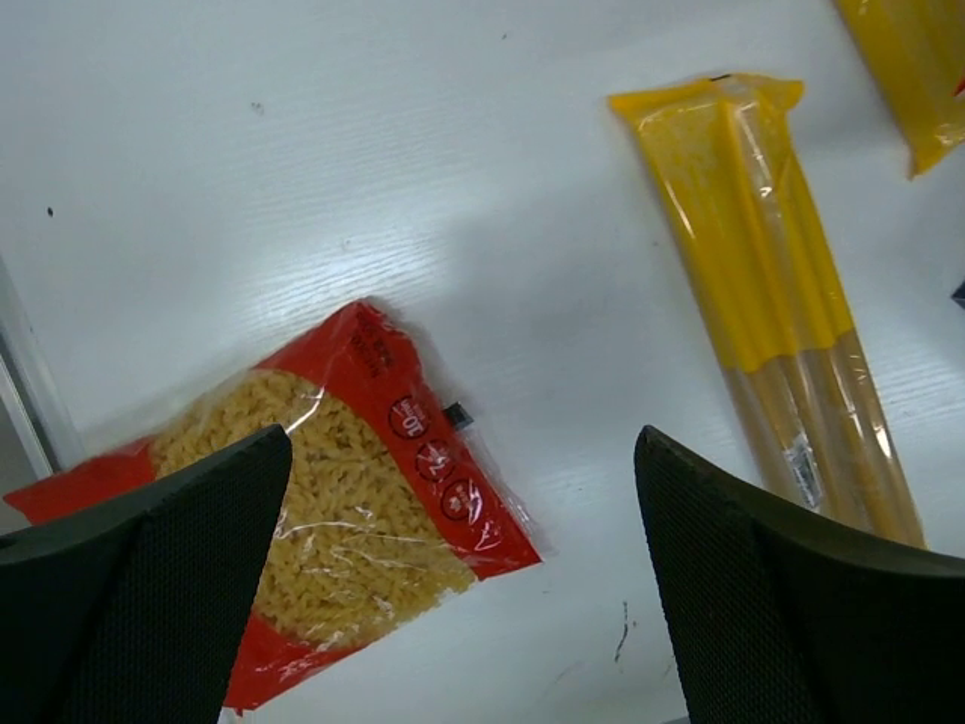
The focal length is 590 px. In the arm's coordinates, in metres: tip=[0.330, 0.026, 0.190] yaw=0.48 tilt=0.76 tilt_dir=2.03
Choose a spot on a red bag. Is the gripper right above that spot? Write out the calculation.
Red bag: pixel (394, 519)
Going straight down, the gripper lands at: (465, 357)
Gap right in the picture ≈ -0.036 m
Gap up in the picture ≈ -0.082 m
Picture right, in the arm's axes = (cos(yaw), sin(yaw)) = (cos(0.48), sin(0.48)) = (0.887, 0.462)
Picture up, in the arm's axes = (-sin(yaw), cos(yaw)) = (-0.462, 0.887)
Move = gap right × picture right + gap up × picture up = -0.036 × (0.887, 0.462) + (-0.082) × (-0.462, 0.887) = (0.006, -0.089) m
Goal = tip + move = (0.330, 0.026) + (0.006, -0.089) = (0.336, -0.063) m
Length of the move = √(0.006² + (-0.089)²) = 0.089 m
Lined up (within 0.02 m)? 0.089 ≥ 0.02, so no
